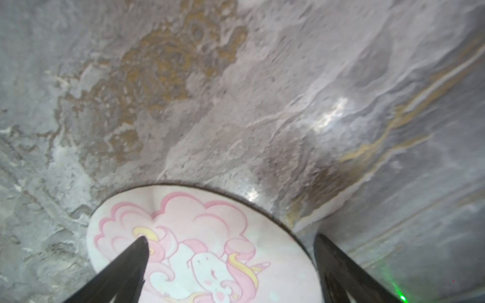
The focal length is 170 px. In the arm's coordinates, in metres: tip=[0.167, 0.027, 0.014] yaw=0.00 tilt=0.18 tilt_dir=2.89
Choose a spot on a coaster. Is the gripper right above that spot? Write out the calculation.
Coaster: pixel (224, 256)
Where the gripper would land: (237, 236)
Error right in the image ≈ -0.008 m
Error up in the image ≈ -0.019 m
Image right, in the arm's axes = (cos(yaw), sin(yaw)) = (cos(0.00), sin(0.00)) = (1.000, 0.000)
Image up, in the arm's axes = (-sin(yaw), cos(yaw)) = (0.000, 1.000)
Move = error right · image right + error up · image up = -0.008 · (1.000, 0.000) + (-0.019) · (0.000, 1.000) = (-0.008, -0.019) m
New position = tip + move = (0.167, 0.027) + (-0.008, -0.019) = (0.159, 0.008) m
Distance to move = √((-0.008)² + (-0.019)²) = 0.021 m
Lined up (within 0.02 m)? 0.021 ≥ 0.02, so no
